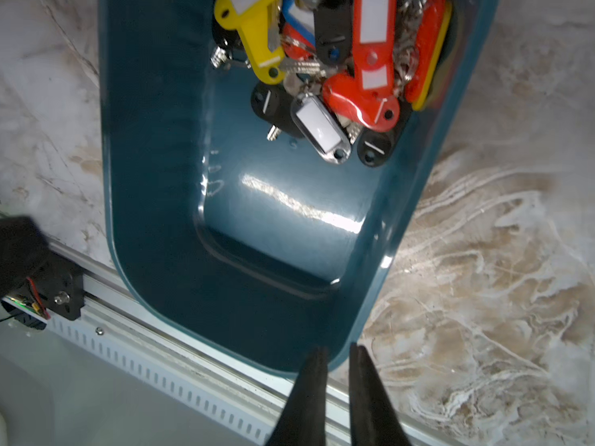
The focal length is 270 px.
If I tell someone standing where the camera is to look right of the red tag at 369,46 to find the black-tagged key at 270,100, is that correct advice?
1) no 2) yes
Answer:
1
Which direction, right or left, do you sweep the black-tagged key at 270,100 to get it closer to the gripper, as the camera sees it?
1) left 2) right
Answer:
2
